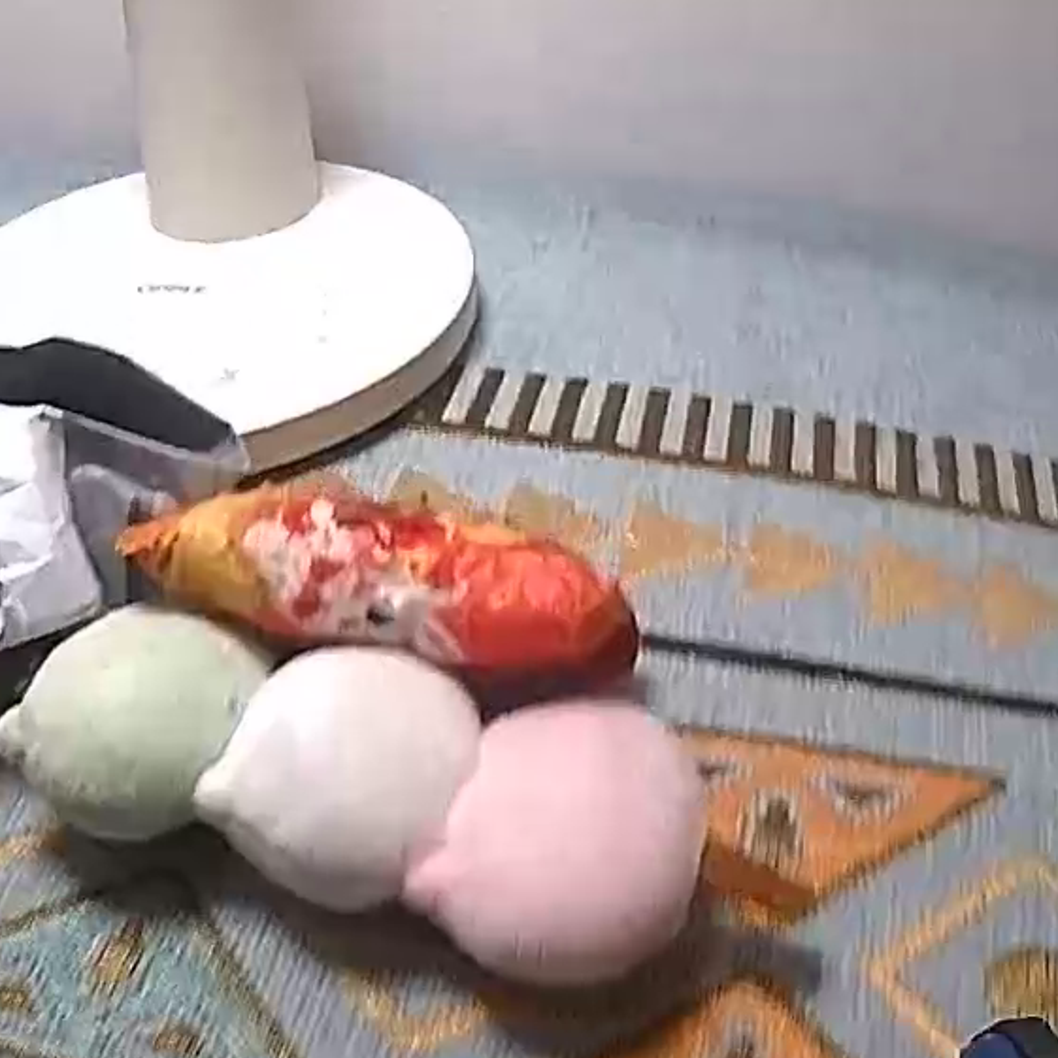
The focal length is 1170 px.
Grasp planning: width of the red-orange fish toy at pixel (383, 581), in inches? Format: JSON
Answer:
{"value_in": 1.0}
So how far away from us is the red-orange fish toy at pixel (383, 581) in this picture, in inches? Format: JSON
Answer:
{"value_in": 7.2}
